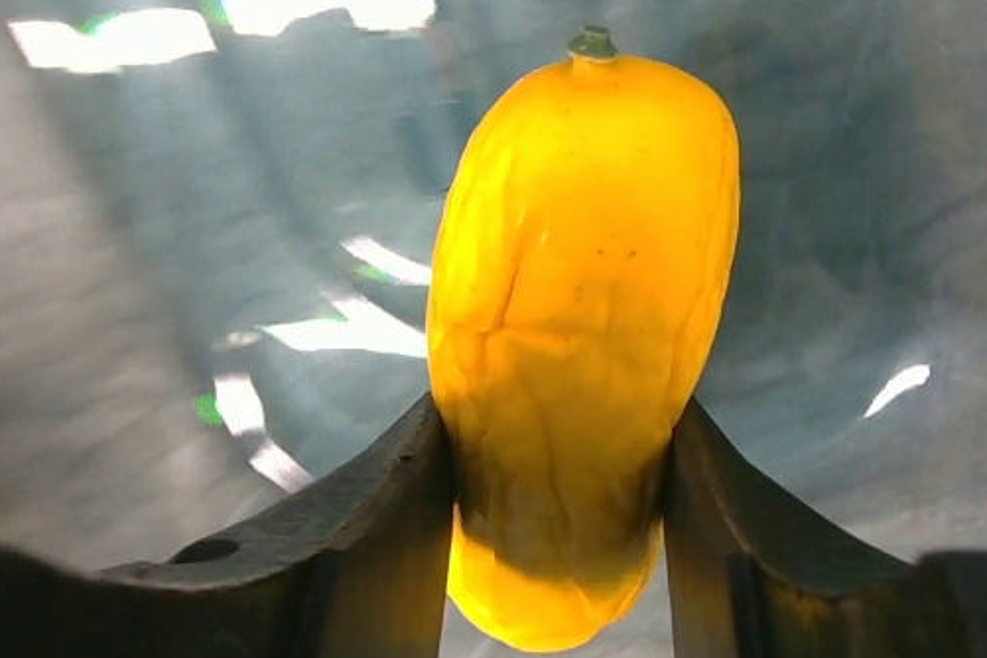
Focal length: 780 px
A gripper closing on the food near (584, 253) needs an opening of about 4.2 cm.
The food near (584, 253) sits 10.7 cm from the camera.
